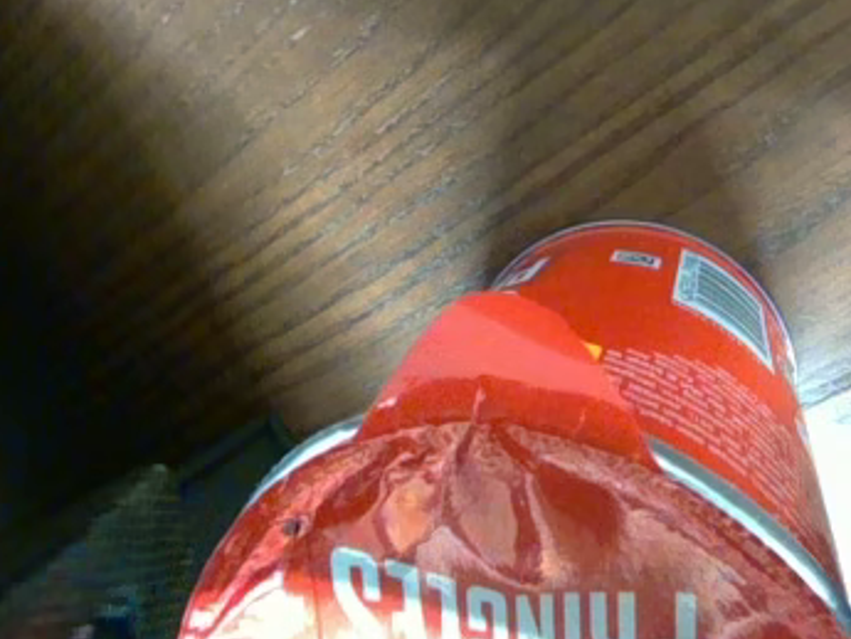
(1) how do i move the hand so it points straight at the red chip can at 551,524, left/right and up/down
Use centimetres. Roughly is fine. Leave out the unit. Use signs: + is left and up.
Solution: [+0, +2]
